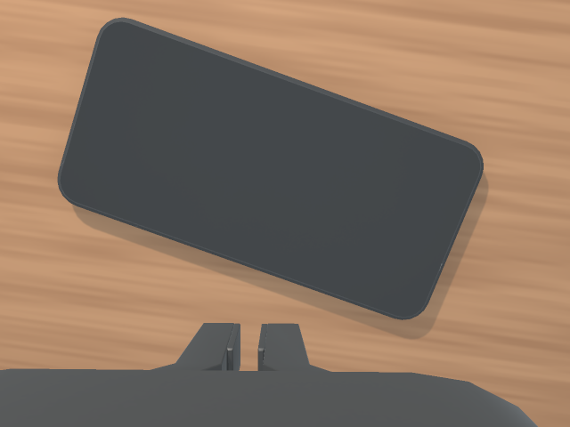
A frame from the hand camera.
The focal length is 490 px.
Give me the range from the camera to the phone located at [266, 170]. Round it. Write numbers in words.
Nineteen centimetres.
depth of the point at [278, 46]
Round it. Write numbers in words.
Nineteen centimetres.
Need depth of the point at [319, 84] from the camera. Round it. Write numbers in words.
Nineteen centimetres.
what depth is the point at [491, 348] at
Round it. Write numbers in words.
Twenty-one centimetres.
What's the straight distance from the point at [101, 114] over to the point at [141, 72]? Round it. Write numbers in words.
Two centimetres.
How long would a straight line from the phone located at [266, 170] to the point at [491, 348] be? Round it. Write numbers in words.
Twelve centimetres.
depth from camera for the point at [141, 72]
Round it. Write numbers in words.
Nineteen centimetres.
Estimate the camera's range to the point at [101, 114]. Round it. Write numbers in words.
Nineteen centimetres.
